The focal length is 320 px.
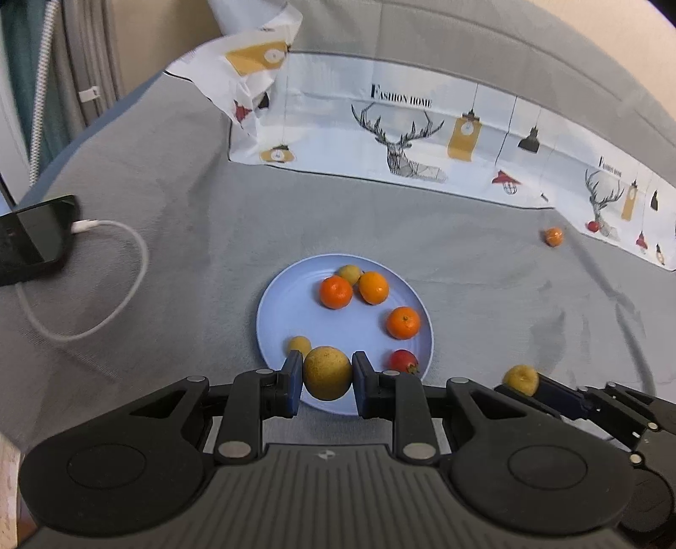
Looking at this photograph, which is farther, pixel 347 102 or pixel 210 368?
pixel 347 102

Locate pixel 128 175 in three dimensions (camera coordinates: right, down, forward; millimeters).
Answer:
(-196, -104, 248)

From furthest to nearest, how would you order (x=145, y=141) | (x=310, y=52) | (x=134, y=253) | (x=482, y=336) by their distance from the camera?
(x=310, y=52), (x=482, y=336), (x=145, y=141), (x=134, y=253)

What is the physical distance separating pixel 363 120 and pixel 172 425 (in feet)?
2.064

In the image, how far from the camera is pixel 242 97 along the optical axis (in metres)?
0.456

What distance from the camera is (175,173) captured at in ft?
0.978

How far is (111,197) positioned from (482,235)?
525 mm

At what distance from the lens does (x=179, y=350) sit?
0.959 ft

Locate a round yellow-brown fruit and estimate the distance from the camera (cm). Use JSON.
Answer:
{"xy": [328, 374], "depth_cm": 12.7}

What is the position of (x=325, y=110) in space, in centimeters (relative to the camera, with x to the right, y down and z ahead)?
(-0.8, -34.0, 55.3)

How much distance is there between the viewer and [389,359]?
1.070 ft

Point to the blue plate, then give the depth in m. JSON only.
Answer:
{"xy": [279, 304], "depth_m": 0.349}

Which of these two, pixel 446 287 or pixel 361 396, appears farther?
pixel 446 287

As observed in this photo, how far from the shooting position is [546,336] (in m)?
0.382

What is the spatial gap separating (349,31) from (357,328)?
1.693ft

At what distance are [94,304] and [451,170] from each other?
0.625 metres

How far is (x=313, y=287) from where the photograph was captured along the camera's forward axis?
1.219 ft

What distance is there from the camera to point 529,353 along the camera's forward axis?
36.3 cm

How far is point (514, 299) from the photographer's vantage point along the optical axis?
41.9 cm
